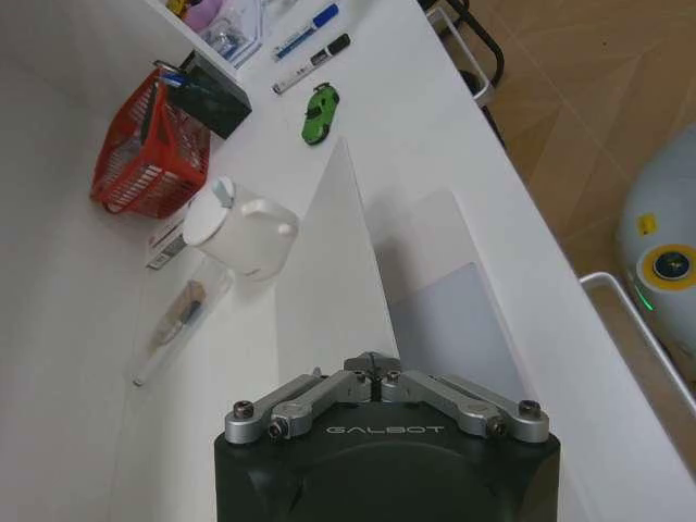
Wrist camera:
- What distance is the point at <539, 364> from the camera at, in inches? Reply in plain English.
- 10.8 inches.
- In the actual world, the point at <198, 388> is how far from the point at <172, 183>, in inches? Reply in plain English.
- About 13.7 inches.
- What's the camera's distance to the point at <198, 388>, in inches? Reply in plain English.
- Approximately 19.6 inches.
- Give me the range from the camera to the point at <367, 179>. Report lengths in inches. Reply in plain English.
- 18.0 inches, roughly.
